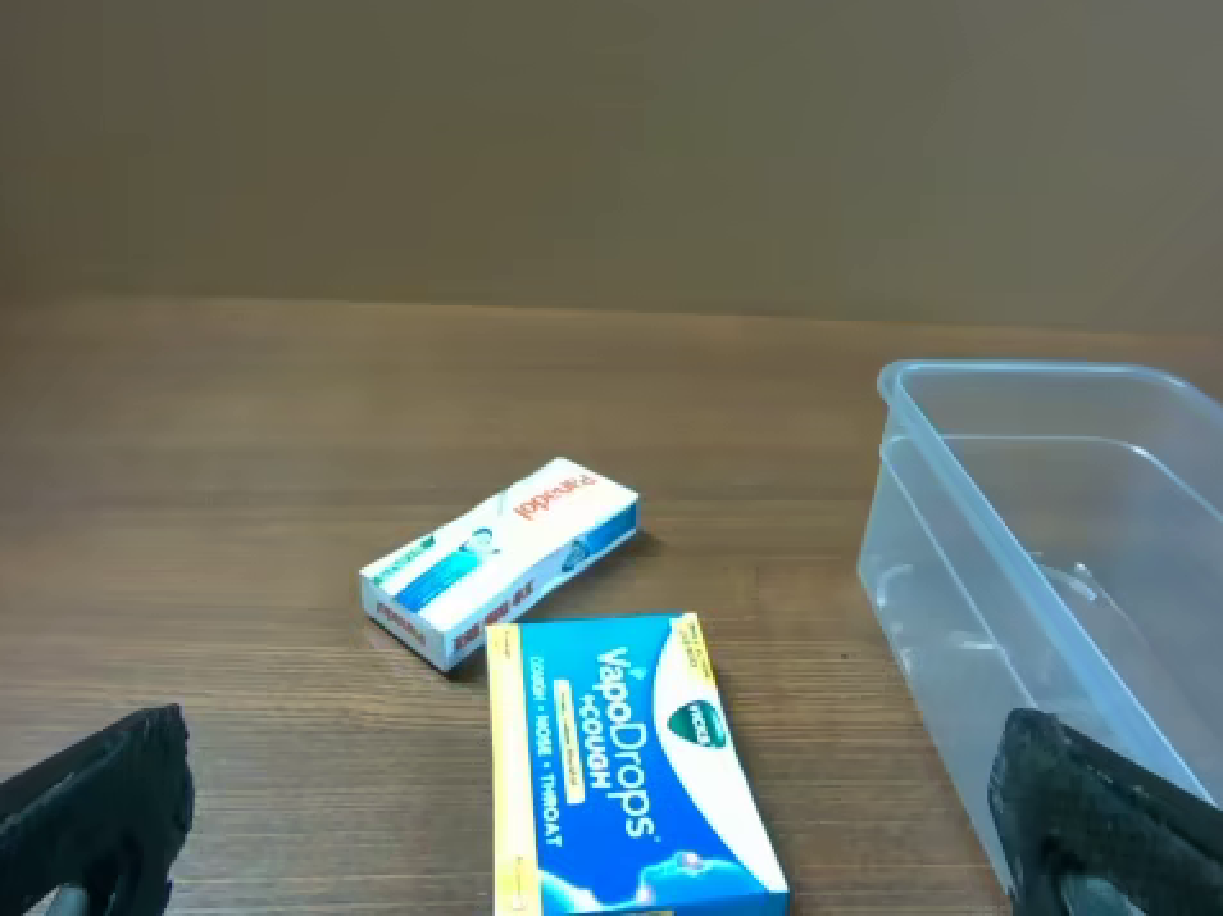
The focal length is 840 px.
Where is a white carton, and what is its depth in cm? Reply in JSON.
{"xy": [473, 573], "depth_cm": 32.8}
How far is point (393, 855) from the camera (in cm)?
25.9
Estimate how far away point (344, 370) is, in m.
0.52
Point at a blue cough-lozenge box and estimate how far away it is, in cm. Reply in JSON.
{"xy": [626, 817], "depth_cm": 24.1}
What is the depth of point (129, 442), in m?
0.45
